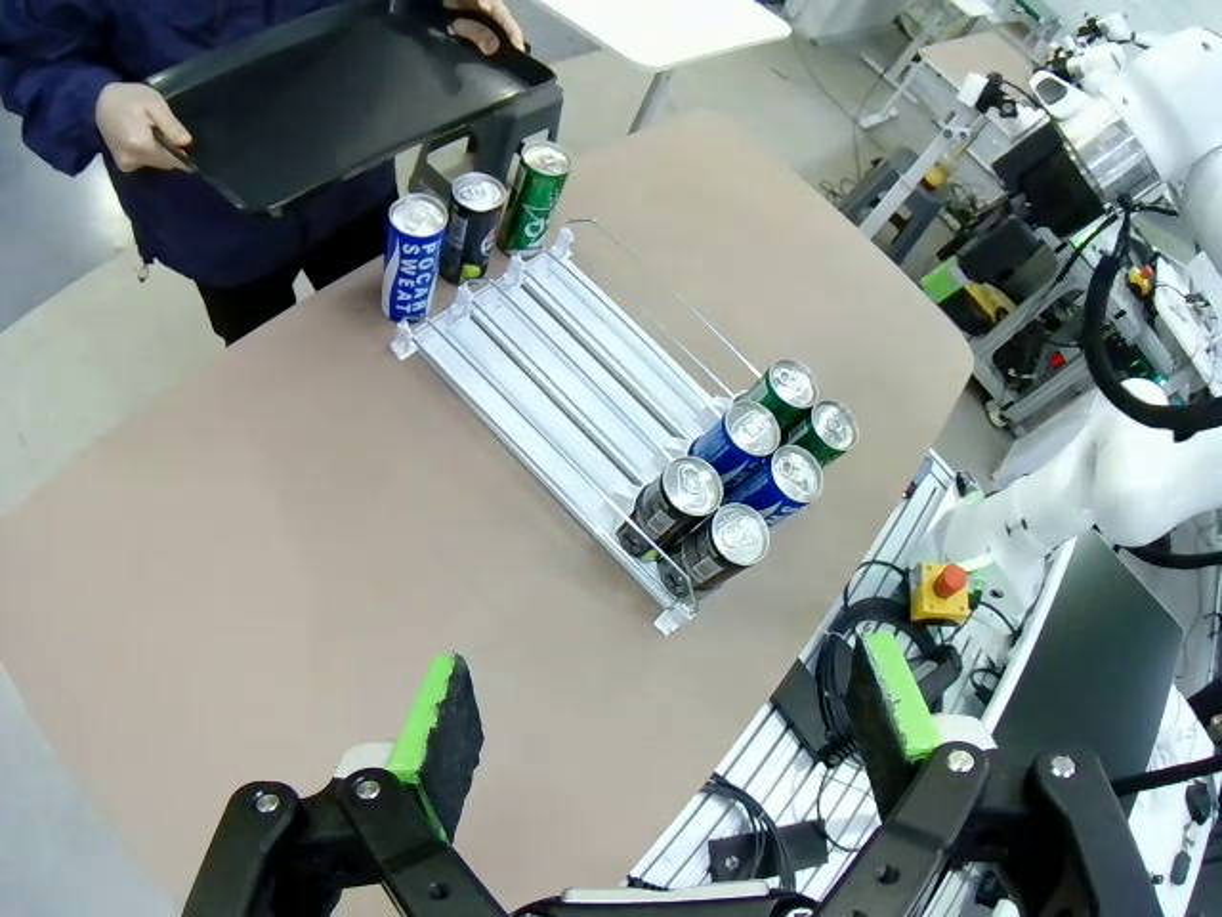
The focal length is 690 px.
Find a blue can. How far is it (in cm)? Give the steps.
Position in the image: (787, 486)
Opposite edges: (762, 469), (798, 510)
Size in the image = √((798 - 762)² + (510 - 469)²) = 55 px
Actual size ≈ 4.6 cm
Depth = focal length × actual size / size in the image = 690 × 4.6 / 55 = 57.7 cm
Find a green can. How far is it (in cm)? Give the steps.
Position in the image: (825, 434)
Opposite edges: (808, 416), (847, 451)
Size in the image = √((847 - 808)² + (451 - 416)²) = 52 px
Actual size ≈ 4.7 cm
Depth = focal length × actual size / size in the image = 690 × 4.7 / 52 = 62.4 cm
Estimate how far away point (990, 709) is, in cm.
82.2
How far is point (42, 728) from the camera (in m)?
0.398
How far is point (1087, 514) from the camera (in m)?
0.742
